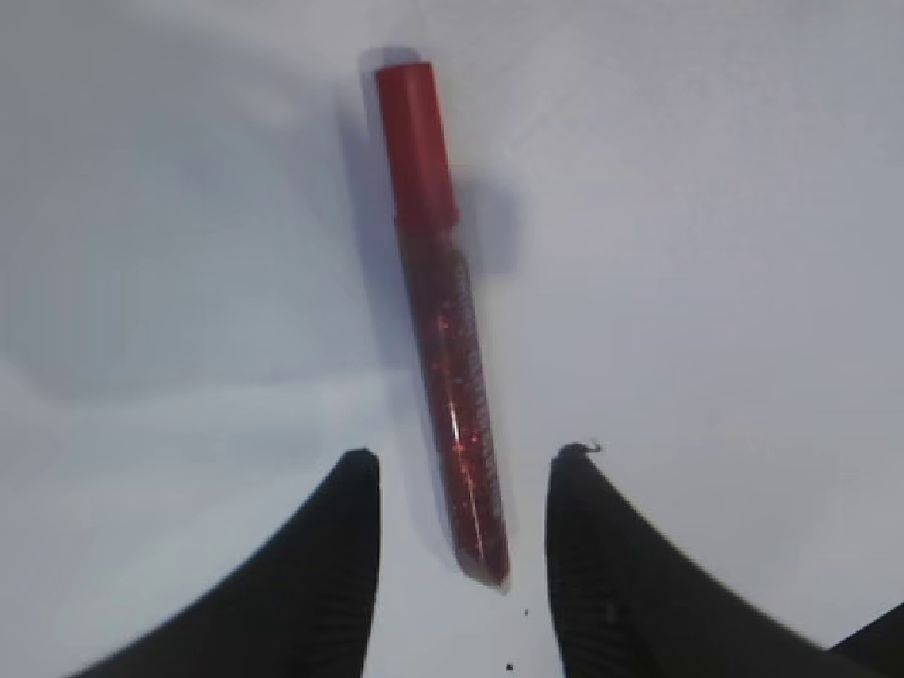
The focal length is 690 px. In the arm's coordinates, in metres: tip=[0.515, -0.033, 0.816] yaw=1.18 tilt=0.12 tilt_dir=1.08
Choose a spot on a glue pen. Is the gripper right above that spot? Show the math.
Glue pen: pixel (445, 367)
Spot straight below the gripper: (440, 387)
Error right in the image ≈ 0.001 m
Error up in the image ≈ 0.005 m
Image right, in the arm's axes = (cos(yaw), sin(yaw)) = (cos(1.18), sin(1.18)) = (0.381, 0.925)
Image up, in the arm's axes = (-sin(yaw), cos(yaw)) = (-0.925, 0.381)
Move = error right · image right + error up · image up = 0.001 · (0.381, 0.925) + 0.005 · (-0.925, 0.381) = (-0.004, 0.003) m
Target = tip + move = (0.515, -0.033) + (-0.004, 0.003) = (0.511, -0.030) m
Length of the move = √((-0.004)² + 0.003²) = 0.005 m
Lined up (within 0.02 m)? 0.005 < 0.02, so yes
